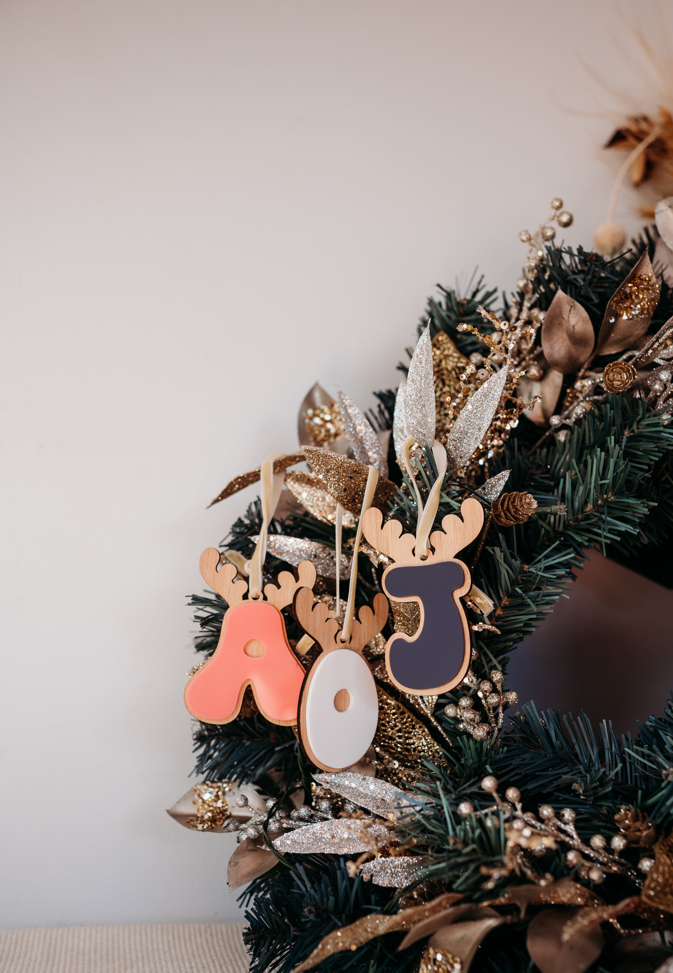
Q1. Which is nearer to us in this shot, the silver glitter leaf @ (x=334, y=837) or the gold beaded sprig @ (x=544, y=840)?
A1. gold beaded sprig

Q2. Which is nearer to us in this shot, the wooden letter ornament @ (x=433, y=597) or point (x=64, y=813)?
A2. wooden letter ornament @ (x=433, y=597)

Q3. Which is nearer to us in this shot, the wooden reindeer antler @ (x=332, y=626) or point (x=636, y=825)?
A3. point (x=636, y=825)

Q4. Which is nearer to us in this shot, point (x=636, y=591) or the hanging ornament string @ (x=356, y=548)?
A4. hanging ornament string @ (x=356, y=548)

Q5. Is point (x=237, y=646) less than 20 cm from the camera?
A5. no

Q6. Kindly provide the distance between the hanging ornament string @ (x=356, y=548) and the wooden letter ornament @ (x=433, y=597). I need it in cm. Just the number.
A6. 6.3

